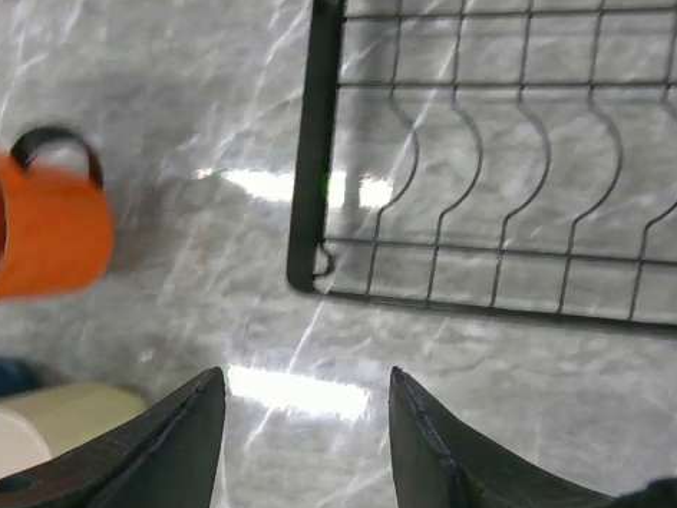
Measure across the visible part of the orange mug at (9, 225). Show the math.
Actual span ≈ 7.7 cm
Opposite edges: (1, 153), (18, 296)
Apparent span = √((18 − 1)² + (296 − 153)²) = 144 px
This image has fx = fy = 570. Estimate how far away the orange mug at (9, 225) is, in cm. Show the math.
Depth = focal length × actual span / apparent span = 570 × 7.7 / 144 = 30.5 cm
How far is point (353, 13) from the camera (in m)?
0.345
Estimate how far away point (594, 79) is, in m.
0.312
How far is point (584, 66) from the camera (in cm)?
31.2
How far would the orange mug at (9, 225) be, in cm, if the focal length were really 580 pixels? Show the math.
Depth = focal length × actual span / apparent span = 580 × 7.7 / 144 = 31.0 cm
